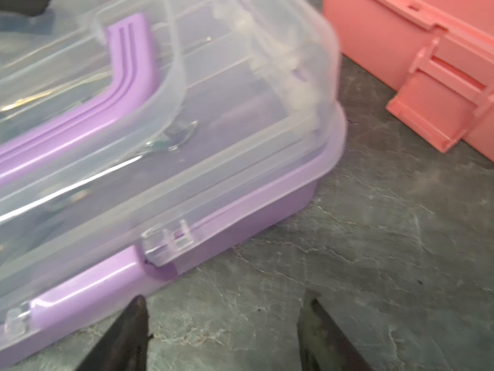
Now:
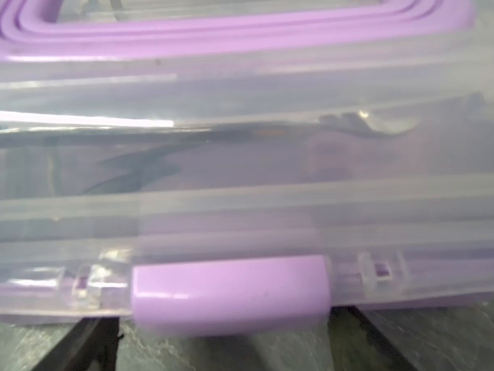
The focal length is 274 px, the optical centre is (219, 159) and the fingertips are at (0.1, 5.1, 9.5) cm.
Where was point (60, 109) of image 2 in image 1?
out of view
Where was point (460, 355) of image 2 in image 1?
[305, 241]
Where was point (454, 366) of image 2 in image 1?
[302, 249]
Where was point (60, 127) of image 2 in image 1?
out of view
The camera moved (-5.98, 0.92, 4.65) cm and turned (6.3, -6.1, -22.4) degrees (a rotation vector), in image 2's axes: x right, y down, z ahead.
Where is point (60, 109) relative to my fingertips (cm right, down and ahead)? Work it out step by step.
Match in image 1: out of view, so can't triangulate
Depth ≈ 7.7 cm
Right of the camera = (x − centre x) × depth / focal length = (60 − 219) × 7.7 / 274 = -4.5 cm
Down from the camera = (y − centre y) × depth / focal length = (109 − 159) × 7.7 / 274 = -1.4 cm
From the fingertips = (right, down, depth) − fingertips = (-4.5, -1.4, 7.7) − (0.1, 5.1, 9.5) = (-4.6, -6.5, -1.8) cm
Between the fingers? no
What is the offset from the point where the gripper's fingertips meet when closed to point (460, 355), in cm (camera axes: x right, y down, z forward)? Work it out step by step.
Match in image 1: (305, 241)
Lens distortion: small
Without the rotation = (305, 241) rotated by (-6.3, 6.1, 22.4) degrees = (295, 313)
Parallax in x = 295 − 460 = -165 px
Pixels from centre = 295 − 219 = 76 px
Depth = (focal length × move right − pixels from centre × move ahead) / parallax = (274 × (-5.98) − 76 × 4.65) / (-165) = (-1638.52 − 353.4) / (-165) = -1991.92 / (-165) = 12.1 cm
Right of the camera ≈ 10.7 cm
Down from the camera ≈ 8.1 cm
From the fingertips = (right, down, depth) − fingertips = (10.7, 8.1, 12.1) − (0.1, 5.1, 9.5) = (10.6, 3.0, 2.6) cm
Between the fingers? no
